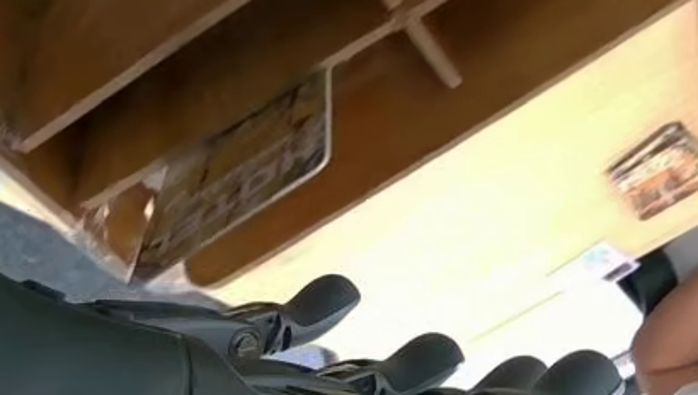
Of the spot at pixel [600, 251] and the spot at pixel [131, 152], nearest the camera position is the spot at pixel [131, 152].
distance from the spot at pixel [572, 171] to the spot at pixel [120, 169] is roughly 349 mm
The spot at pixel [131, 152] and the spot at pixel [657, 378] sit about 820 mm from each other.
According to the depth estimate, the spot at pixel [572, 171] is 485 mm from the camera.
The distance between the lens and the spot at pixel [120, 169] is 210 mm.
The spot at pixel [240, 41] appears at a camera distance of 207 mm.
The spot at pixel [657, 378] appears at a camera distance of 863 mm.
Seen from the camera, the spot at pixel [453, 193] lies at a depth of 465 mm.
